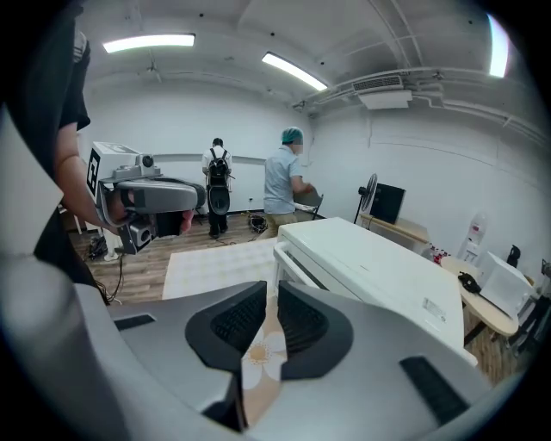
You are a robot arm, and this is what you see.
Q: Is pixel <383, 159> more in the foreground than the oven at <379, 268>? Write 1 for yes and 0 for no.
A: 0
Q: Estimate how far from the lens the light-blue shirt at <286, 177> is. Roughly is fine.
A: approximately 1.1 m
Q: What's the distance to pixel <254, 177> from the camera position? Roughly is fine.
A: approximately 3.2 m
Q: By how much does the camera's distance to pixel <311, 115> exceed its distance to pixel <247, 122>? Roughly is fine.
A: approximately 0.6 m
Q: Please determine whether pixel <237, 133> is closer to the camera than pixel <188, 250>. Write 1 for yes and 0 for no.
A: 0
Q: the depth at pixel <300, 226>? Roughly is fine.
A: approximately 0.3 m
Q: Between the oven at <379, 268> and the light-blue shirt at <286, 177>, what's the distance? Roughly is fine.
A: approximately 1.0 m
